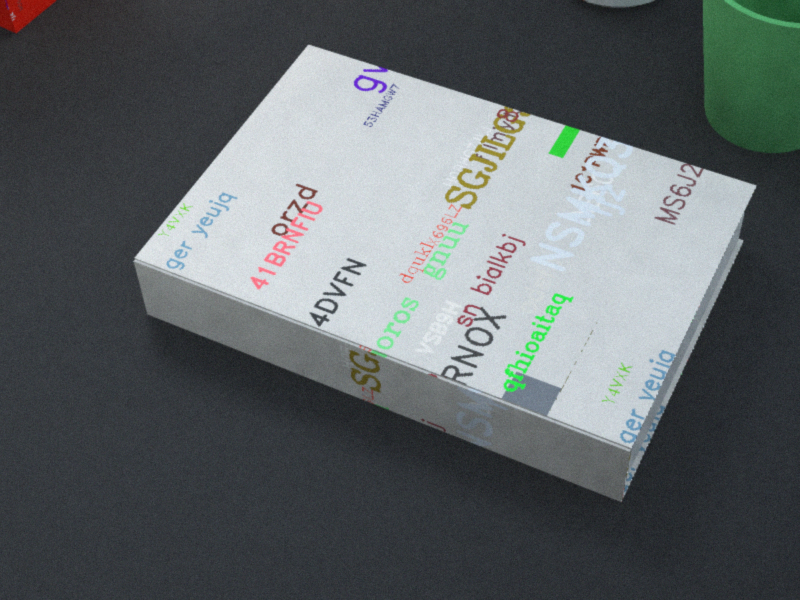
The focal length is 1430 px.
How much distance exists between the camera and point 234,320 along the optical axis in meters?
0.570

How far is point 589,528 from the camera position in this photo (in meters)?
0.528

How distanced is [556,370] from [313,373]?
0.330ft

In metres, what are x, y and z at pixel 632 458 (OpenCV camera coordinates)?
(0.087, 0.059, 0.537)

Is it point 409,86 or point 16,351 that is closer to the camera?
point 16,351

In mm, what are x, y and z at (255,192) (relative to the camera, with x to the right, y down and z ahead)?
(-60, -45, 595)

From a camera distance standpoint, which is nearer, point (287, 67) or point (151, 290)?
point (151, 290)

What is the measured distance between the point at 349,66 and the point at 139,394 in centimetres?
17.9

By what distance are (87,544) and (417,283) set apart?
0.159 meters

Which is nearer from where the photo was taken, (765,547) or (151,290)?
(765,547)

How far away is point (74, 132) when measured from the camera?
2.202 feet

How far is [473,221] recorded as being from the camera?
581 millimetres

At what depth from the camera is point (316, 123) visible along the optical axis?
0.620 meters

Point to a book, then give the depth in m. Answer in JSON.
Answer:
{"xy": [453, 263], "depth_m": 0.567}

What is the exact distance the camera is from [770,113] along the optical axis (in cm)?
62.7

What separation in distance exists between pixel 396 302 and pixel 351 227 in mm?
44

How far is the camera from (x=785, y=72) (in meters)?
0.603

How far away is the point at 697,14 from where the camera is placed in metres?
0.713
